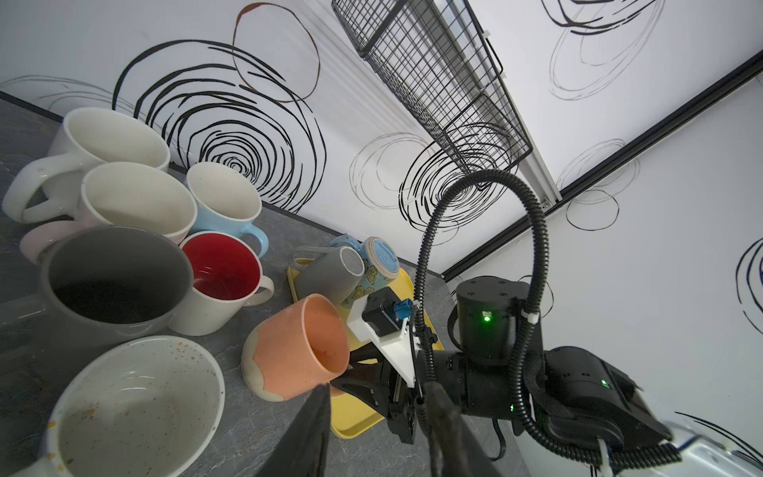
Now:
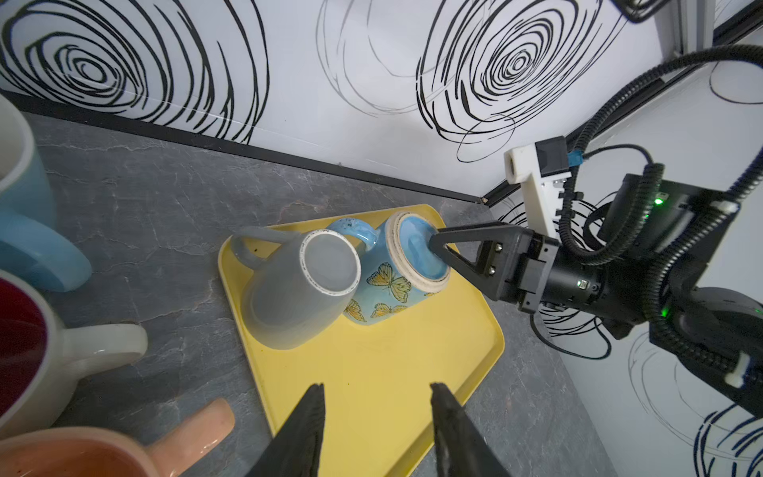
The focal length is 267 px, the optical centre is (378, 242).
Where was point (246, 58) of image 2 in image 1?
[312, 171]
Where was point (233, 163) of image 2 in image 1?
[292, 223]
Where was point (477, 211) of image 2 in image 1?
[437, 284]
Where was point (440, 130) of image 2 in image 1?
[411, 222]
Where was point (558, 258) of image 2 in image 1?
moved
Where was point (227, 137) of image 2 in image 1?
[286, 208]
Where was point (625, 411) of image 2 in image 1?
hidden
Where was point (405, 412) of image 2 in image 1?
hidden
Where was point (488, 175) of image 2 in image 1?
[444, 257]
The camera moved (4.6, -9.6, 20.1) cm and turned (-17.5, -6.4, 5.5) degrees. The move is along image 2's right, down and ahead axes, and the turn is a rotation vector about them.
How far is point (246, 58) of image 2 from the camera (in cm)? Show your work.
In image 1: (312, 171)
Lens distortion: small, but non-square pixels can throw off triangulation
Depth by eye ≈ 28.2 cm
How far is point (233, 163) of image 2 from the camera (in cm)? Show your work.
In image 1: (292, 223)
Lens distortion: small
With the camera's turn undone = (292, 223) rotated by (17.5, 6.4, -5.5) degrees = (314, 146)
Parallax in x = 314 − 233 = 81 px
Pixels from centre = 314 − 378 = -64 px
Depth = (focal length × move right − pixels from centre × move ahead) / parallax = (267 × 4.6 − (-64) × 20.1) / 81 = (1228.2 − (-1286.4)) / 81 = 2514.6 / 81 = 31.0 cm
